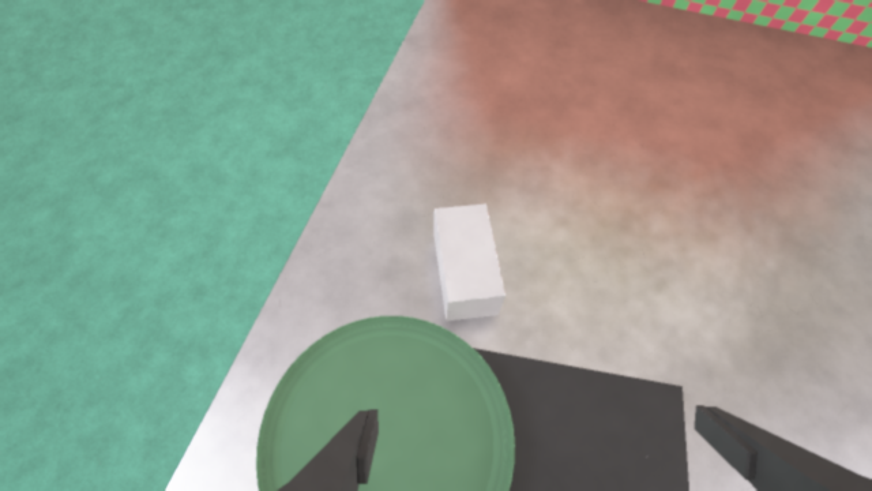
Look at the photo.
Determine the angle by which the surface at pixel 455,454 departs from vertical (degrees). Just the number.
90
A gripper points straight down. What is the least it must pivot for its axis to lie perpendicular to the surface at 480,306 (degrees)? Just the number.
90
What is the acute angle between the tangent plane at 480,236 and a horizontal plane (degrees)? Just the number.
0
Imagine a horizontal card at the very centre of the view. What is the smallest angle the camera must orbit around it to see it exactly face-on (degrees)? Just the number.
28
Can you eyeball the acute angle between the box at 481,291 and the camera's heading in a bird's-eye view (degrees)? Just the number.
8
